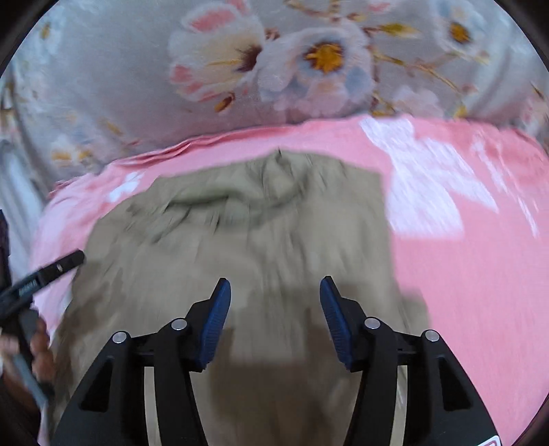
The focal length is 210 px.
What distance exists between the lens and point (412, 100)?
1.009ft

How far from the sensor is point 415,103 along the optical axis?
0.31 m

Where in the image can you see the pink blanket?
(463, 257)

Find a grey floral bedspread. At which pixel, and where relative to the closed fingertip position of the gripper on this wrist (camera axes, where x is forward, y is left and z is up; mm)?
[275,69], offset (143, 2, 298)

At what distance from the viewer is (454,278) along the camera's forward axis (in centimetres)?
15.7

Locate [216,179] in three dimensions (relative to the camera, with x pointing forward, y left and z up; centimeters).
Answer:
(27.8, 8.1, 7.0)

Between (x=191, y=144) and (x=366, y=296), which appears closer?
(x=366, y=296)

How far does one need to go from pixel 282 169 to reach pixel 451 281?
0.22 m

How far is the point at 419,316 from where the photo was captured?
13.2 centimetres

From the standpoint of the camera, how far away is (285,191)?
0.801ft

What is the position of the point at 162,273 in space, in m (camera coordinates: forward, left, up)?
(0.214, 0.129, -0.048)

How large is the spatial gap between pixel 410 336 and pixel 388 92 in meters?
0.44

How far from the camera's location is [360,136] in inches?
13.14

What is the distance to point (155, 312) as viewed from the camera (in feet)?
0.59

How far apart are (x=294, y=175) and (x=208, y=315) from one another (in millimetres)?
199

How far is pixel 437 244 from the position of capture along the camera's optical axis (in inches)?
7.34

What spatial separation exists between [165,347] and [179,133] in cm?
44.8

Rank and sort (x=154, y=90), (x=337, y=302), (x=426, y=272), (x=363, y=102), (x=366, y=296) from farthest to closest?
(x=363, y=102), (x=154, y=90), (x=426, y=272), (x=366, y=296), (x=337, y=302)

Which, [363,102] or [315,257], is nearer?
[315,257]
